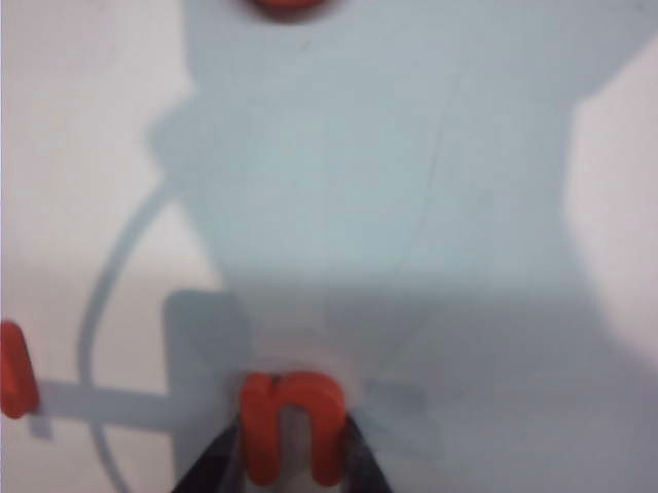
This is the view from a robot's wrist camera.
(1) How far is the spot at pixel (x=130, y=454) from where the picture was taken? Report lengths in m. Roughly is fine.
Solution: It's roughly 0.12m from the lens.
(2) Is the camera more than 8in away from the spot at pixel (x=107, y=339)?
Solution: no
